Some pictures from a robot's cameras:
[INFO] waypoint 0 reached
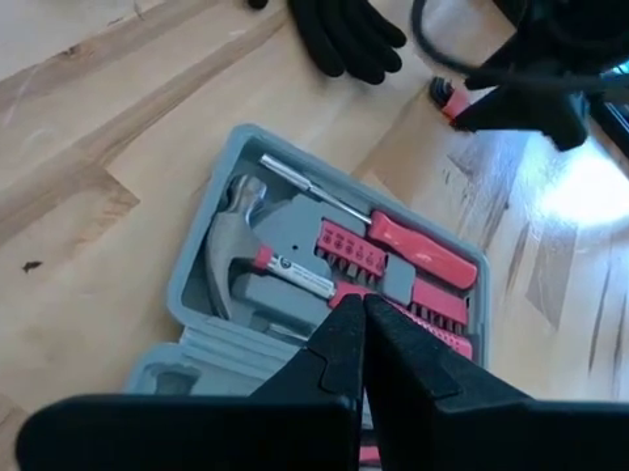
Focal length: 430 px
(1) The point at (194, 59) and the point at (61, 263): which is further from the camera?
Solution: The point at (194, 59).
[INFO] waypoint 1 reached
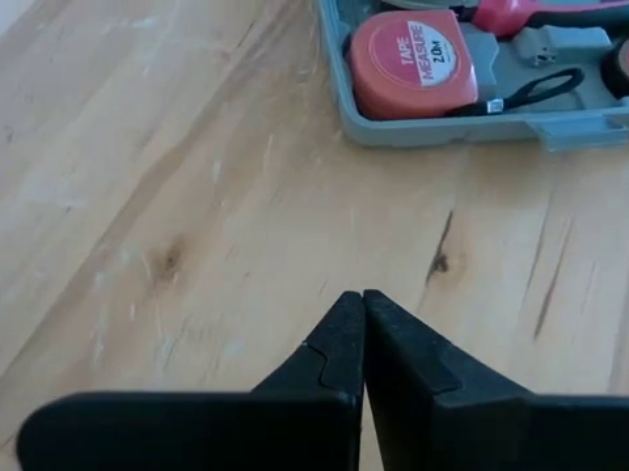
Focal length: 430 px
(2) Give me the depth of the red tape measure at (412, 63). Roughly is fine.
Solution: ~8 inches.
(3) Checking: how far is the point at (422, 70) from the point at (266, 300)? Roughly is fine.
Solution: ~5 inches.
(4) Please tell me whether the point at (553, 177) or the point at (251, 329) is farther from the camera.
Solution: The point at (553, 177).
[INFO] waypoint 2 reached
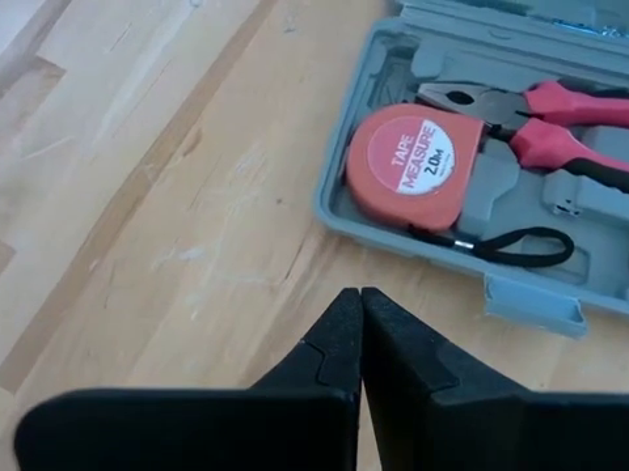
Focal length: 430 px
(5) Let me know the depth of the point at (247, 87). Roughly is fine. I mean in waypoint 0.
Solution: ~11 inches.
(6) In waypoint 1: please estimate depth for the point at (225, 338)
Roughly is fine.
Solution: ~7 inches.
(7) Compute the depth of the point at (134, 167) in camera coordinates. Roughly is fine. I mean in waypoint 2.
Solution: ~9 inches.
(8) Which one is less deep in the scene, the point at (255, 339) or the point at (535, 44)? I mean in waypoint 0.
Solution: The point at (255, 339).
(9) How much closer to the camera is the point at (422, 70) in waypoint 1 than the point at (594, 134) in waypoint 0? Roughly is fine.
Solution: 14 inches.
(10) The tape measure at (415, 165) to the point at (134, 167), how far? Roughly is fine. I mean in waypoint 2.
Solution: ~6 inches.
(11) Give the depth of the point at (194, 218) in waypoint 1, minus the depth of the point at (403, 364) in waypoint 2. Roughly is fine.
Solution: 5 inches.
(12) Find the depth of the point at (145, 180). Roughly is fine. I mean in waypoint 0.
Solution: ~9 inches.
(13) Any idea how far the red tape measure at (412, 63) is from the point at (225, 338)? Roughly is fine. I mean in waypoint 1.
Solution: ~6 inches.
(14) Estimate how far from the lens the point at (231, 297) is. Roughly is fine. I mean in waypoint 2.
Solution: ~8 inches.
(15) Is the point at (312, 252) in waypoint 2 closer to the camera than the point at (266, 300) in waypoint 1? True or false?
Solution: False.
